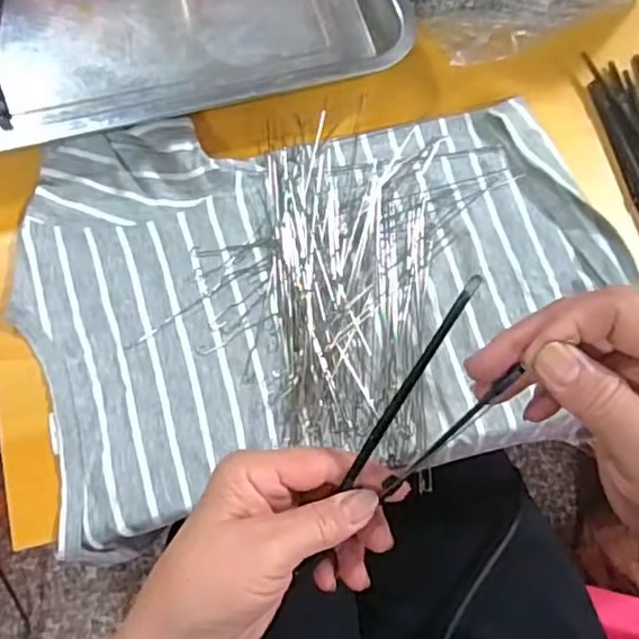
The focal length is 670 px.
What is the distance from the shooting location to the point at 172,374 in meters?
0.403

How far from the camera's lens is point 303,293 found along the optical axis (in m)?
0.414

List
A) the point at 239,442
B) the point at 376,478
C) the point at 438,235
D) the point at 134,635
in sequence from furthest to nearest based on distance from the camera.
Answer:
the point at 438,235 > the point at 239,442 > the point at 376,478 > the point at 134,635

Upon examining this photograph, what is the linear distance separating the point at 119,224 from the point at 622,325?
30.4 centimetres

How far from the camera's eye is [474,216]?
1.449ft

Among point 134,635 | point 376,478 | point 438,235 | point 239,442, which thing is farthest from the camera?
point 438,235

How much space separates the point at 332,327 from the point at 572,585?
28.1cm

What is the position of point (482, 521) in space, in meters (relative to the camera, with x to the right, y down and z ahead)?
(0.119, 0.149, 0.493)

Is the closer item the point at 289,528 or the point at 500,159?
the point at 289,528

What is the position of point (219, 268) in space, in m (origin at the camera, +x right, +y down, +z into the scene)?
(-0.063, -0.032, 0.426)

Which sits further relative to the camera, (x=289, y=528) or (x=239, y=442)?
(x=239, y=442)

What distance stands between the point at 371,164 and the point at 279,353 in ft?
0.468

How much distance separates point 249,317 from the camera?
0.416m

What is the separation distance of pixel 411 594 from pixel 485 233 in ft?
0.873

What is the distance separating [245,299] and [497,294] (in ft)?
0.521

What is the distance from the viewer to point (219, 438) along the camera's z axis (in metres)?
0.393

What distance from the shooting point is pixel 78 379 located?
0.399 m

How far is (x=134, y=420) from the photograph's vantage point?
0.394 metres

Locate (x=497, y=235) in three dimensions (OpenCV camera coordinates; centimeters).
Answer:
(11.6, -5.4, 43.9)

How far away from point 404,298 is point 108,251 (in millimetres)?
188

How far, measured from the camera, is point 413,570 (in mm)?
498

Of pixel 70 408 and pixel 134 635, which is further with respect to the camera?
pixel 70 408

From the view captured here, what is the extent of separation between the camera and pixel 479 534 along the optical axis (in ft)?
1.608
